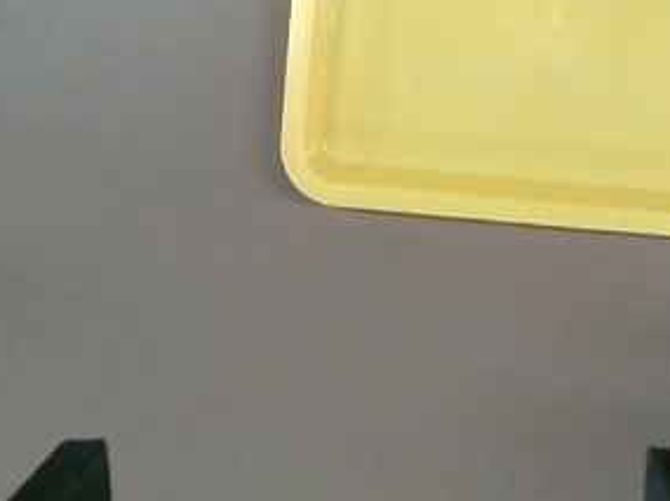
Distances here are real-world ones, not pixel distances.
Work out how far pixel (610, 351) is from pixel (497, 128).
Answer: About 16.8 centimeters.
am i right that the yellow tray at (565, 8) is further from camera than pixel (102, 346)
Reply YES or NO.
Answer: NO.
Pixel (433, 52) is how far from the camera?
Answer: About 57.7 centimeters.
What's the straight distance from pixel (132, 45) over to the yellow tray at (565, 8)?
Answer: About 28.3 centimeters.
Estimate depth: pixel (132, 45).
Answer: About 60.3 centimeters.
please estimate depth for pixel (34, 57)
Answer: About 61.3 centimeters.
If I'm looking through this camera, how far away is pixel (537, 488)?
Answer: About 62.7 centimeters.
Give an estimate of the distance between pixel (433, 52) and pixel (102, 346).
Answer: About 29.8 centimeters.
